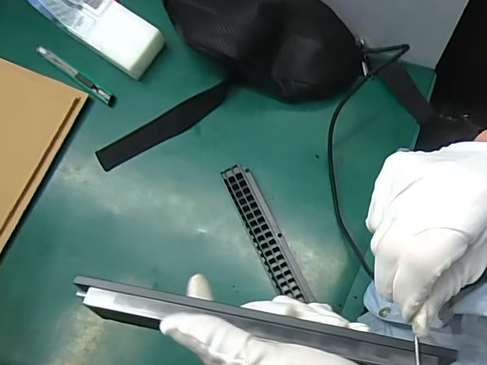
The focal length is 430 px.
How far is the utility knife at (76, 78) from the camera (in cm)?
60.4
